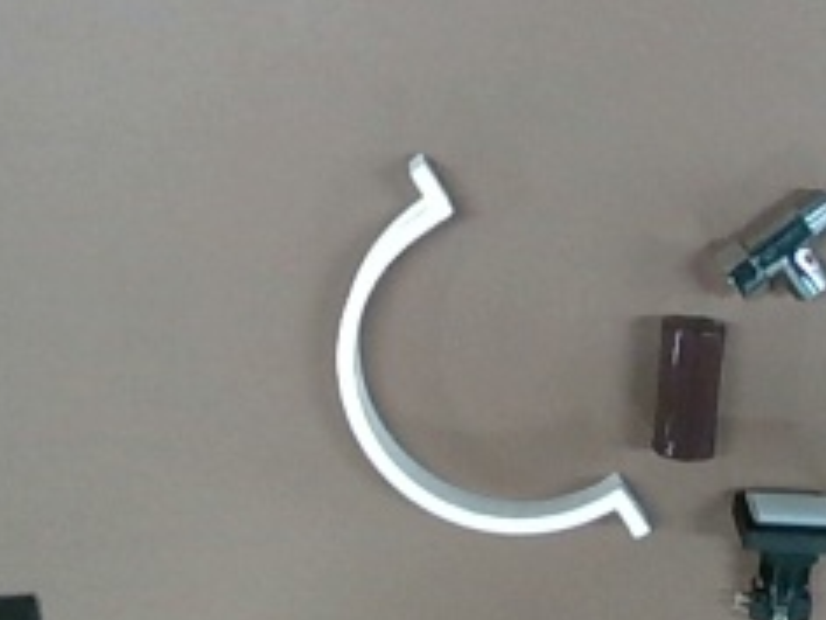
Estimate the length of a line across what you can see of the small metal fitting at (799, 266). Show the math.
Real span ≈ 4.2 cm
Edge pixels: (766, 219), (819, 293)
Span in the image = √((819 − 766)² + (293 − 219)²) = 91 px
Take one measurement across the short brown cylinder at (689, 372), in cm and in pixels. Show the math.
Real span ≈ 6.3 cm
Edge pixels: (683, 456), (693, 317)
Span in the image = √((693 − 683)² + (456 − 317)²) = 139 px
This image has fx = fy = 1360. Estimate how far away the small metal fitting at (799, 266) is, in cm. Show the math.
Depth = focal length × real span ÷ span in the image = 1360 × 4.2 ÷ 91 = 62.8 cm
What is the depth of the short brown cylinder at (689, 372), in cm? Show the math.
Depth = focal length × real span ÷ span in the image = 1360 × 6.3 ÷ 139 = 61.6 cm
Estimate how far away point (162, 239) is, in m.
0.613
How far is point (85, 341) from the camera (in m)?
0.618
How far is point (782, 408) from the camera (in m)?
0.634
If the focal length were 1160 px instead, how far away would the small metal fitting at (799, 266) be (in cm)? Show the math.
Depth = focal length × real span ÷ span in the image = 1160 × 4.2 ÷ 91 = 53.5 cm
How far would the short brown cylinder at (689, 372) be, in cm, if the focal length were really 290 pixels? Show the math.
Depth = focal length × real span ÷ span in the image = 290 × 6.3 ÷ 139 = 13.1 cm
